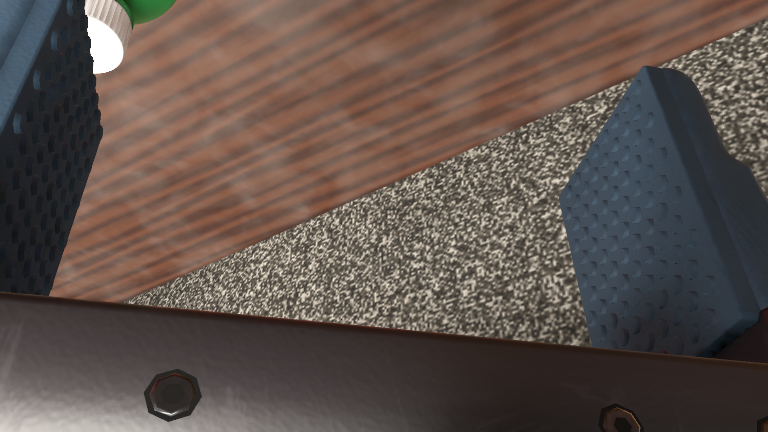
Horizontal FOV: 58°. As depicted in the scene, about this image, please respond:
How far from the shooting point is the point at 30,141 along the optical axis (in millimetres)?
92

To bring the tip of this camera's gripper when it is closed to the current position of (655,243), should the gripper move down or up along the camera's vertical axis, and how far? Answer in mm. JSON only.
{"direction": "down", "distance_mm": 26}

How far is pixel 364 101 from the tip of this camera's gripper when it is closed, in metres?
0.377

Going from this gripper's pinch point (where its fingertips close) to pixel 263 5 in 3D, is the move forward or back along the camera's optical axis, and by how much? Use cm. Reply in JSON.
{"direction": "forward", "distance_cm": 30.7}

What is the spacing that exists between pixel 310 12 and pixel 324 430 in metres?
0.409

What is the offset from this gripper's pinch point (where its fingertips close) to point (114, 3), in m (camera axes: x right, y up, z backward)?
(-0.098, 0.060, -0.135)

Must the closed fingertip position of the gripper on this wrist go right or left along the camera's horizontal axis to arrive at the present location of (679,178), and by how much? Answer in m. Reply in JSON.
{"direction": "right", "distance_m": 0.051}

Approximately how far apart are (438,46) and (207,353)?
42.3cm

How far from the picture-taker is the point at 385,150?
0.543 meters

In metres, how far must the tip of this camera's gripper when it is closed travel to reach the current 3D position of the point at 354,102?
0.378

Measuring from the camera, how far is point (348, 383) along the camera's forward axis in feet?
0.215

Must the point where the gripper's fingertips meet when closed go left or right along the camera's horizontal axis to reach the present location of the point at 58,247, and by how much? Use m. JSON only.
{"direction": "left", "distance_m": 0.048}

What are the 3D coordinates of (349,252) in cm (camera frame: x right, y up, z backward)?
(-9.3, -9.9, -187.7)

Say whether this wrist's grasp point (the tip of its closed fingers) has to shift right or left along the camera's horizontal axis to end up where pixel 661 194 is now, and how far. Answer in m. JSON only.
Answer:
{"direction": "right", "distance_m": 0.050}

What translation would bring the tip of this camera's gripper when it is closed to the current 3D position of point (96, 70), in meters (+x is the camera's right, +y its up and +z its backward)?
(-0.108, 0.035, -0.142)

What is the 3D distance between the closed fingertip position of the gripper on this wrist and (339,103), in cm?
37.9

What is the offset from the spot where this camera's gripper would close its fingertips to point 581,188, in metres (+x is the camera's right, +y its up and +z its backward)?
(0.044, -0.016, -0.010)

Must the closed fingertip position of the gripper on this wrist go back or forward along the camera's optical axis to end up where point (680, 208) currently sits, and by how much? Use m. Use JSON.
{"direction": "back", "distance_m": 0.022}

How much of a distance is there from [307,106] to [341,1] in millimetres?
93

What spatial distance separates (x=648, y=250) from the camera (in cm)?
11.3
